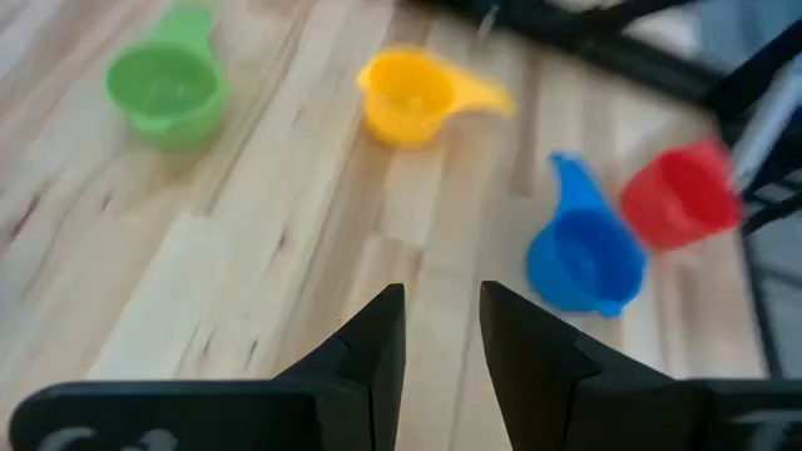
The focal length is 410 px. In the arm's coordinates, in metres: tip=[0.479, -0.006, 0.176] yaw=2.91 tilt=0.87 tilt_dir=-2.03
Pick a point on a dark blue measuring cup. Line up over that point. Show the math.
Dark blue measuring cup: pixel (585, 257)
Where the gripper would land: (350, 386)
Offset right in the image ≈ 0.185 m
Offset up in the image ≈ 0.104 m
Image right, in the arm's axes = (cos(yaw), sin(yaw)) = (cos(2.91), sin(2.91)) = (-0.973, 0.230)
Image up, in the arm's axes = (-sin(yaw), cos(yaw)) = (-0.230, -0.973)
Move = offset right × image right + offset up × image up = 0.185 × (-0.973, 0.230) + 0.104 × (-0.230, -0.973) = (-0.204, -0.059) m
Target = tip + move = (0.479, -0.006) + (-0.204, -0.059) = (0.275, -0.065) m
Distance to move = √((-0.204)² + (-0.059)²) = 0.212 m
Lined up already (within 0.02 m)? 0.212 ≥ 0.02, so no
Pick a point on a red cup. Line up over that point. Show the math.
Red cup: pixel (664, 217)
Where the gripper would land: (350, 386)
Offset right in the image ≈ 0.253 m
Offset up in the image ≈ 0.138 m
Image right, in the arm's axes = (cos(yaw), sin(yaw)) = (cos(2.91), sin(2.91)) = (-0.973, 0.230)
Image up, in the arm's axes = (-sin(yaw), cos(yaw)) = (-0.230, -0.973)
Move = offset right × image right + offset up × image up = 0.253 × (-0.973, 0.230) + 0.138 × (-0.230, -0.973) = (-0.278, -0.076) m
Target = tip + move = (0.479, -0.006) + (-0.278, -0.076) = (0.201, -0.082) m
Distance to move = √((-0.278)² + (-0.076)²) = 0.288 m
Lined up already (within 0.02 m)? 0.288 ≥ 0.02, so no
